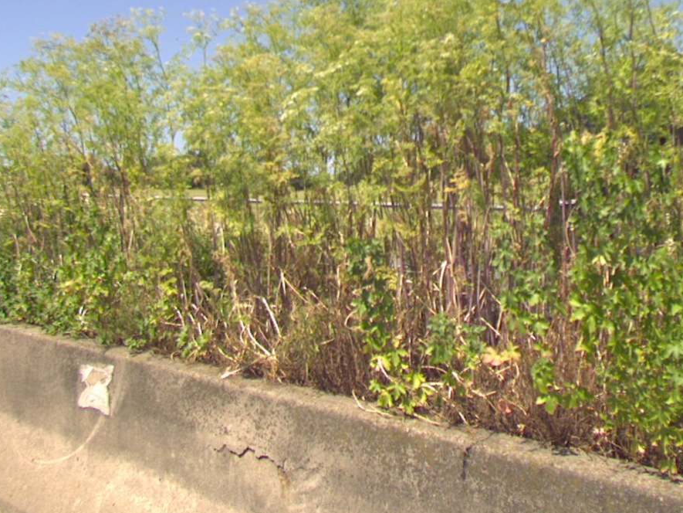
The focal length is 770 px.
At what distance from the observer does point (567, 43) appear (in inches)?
115

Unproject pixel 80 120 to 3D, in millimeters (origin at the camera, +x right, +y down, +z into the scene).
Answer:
(-1440, -732, 4228)

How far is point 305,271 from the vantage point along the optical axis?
147 inches

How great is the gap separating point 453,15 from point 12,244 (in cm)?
365

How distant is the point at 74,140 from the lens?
4.22 metres

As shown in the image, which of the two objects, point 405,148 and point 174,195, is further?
point 174,195

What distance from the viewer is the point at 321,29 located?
3904 millimetres

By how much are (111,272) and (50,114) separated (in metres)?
1.17

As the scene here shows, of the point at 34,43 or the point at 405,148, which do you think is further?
the point at 34,43

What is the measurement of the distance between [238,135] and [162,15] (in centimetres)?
98

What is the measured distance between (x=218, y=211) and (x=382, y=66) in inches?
38.5

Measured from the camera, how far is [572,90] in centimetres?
293

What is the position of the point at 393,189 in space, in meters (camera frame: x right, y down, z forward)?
(0.20, -0.25, 2.93)

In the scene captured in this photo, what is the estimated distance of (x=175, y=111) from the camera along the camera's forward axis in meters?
3.49

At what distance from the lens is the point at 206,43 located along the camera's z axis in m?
4.11

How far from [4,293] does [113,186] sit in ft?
3.58

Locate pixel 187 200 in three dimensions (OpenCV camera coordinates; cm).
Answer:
(-70, -25, 349)

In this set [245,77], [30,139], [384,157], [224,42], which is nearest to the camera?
[384,157]

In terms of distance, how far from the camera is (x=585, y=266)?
11.9 feet

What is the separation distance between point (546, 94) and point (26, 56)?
10.2ft

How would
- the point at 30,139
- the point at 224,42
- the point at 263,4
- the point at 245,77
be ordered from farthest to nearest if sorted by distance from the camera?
the point at 30,139
the point at 224,42
the point at 263,4
the point at 245,77

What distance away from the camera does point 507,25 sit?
2757 mm
